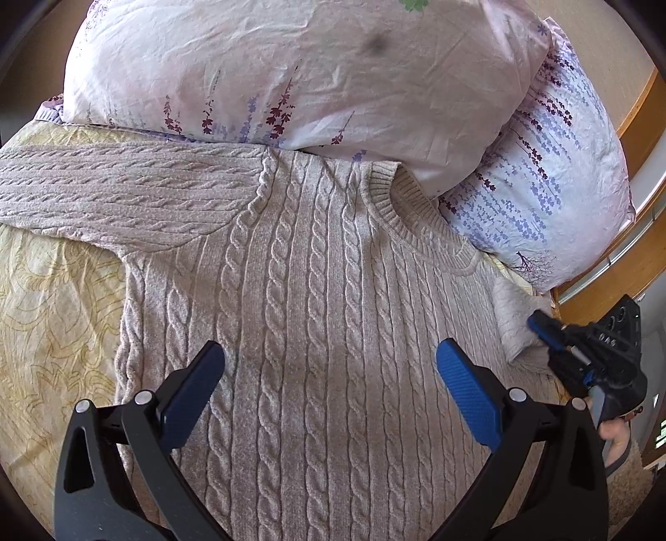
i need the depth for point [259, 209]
About 18 cm

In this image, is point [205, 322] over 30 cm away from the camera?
No

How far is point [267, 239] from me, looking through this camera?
About 17 cm

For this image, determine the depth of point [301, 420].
About 11 cm

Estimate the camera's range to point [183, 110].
About 15 cm

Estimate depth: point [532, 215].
About 28 cm

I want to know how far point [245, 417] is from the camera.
About 10 cm

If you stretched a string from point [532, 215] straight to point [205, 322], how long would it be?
About 40 cm

